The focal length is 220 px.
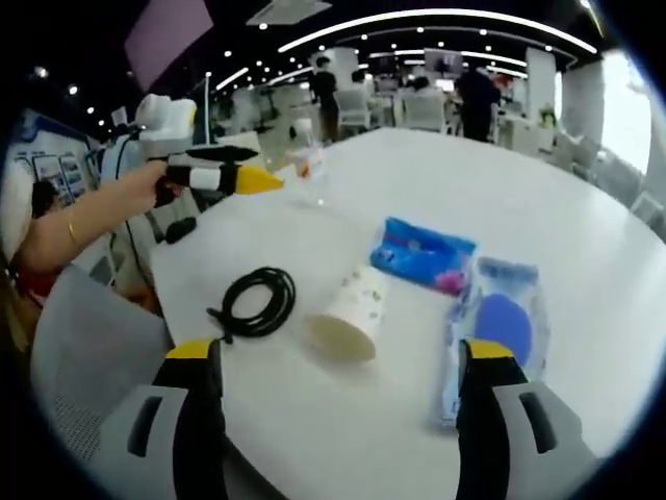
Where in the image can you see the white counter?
(584, 186)

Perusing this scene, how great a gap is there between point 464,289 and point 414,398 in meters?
0.139

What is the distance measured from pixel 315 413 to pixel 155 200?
292 millimetres

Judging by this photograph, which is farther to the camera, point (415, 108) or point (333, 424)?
point (415, 108)

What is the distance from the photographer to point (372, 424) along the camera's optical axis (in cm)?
14.5

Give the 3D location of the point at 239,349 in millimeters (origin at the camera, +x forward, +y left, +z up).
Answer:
(219, 113, -121)

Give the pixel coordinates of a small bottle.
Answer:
[308, 172]

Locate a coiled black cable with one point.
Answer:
[255, 301]

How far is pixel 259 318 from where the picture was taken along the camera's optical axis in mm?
239

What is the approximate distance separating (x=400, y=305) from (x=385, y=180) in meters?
0.348

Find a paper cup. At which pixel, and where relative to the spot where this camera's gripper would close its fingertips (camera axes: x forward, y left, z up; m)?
(349,313), offset (0.043, 0.002, 0.002)

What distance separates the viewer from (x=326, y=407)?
163mm

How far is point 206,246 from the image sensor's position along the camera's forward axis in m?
0.396

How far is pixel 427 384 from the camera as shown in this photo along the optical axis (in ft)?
0.541

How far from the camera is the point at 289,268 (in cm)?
31.6

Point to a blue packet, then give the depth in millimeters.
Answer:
[421,253], 276 millimeters

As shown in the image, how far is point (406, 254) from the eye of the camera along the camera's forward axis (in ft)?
0.928

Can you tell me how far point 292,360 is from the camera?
0.674 feet

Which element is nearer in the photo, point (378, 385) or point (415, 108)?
point (378, 385)

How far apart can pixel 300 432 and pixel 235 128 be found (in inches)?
204.11

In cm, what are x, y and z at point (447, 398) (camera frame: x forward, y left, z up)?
(14.0, -9.6, -13.2)

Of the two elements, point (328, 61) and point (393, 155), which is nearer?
point (393, 155)
